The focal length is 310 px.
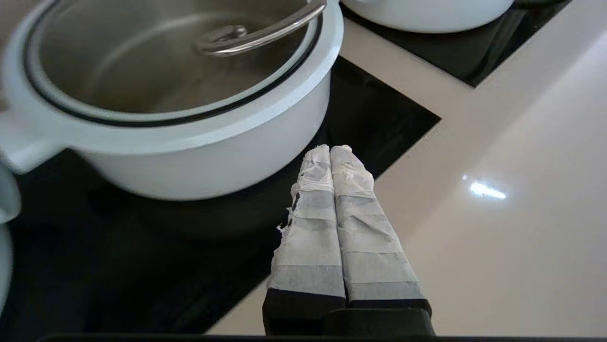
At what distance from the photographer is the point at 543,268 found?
300mm

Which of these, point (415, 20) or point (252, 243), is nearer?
point (252, 243)

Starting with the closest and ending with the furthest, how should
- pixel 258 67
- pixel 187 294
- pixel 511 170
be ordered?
1. pixel 187 294
2. pixel 511 170
3. pixel 258 67

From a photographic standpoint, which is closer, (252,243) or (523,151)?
(252,243)

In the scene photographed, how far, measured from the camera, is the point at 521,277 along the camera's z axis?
0.295 m

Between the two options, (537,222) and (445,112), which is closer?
(537,222)

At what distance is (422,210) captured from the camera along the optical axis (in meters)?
0.333

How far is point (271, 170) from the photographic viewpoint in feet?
1.079

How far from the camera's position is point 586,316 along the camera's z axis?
276 millimetres

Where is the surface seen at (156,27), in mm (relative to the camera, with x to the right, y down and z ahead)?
(-208, -209, 430)

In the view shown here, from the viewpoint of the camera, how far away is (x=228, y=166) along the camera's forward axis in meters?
0.288

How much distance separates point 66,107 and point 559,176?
1.668 ft

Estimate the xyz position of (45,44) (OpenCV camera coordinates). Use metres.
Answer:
(-0.257, -0.130, 0.303)

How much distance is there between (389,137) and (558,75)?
283 mm

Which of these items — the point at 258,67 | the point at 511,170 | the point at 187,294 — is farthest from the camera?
the point at 258,67

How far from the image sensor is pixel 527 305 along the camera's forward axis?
0.921ft

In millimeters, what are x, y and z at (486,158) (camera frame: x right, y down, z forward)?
(223, -22, 373)

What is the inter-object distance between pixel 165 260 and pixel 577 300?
39.1cm

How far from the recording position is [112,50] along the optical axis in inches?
15.72

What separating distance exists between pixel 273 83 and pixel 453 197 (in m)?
0.232

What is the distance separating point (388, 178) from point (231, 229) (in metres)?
0.184

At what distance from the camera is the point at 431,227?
0.322m

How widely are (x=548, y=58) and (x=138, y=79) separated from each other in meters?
0.598
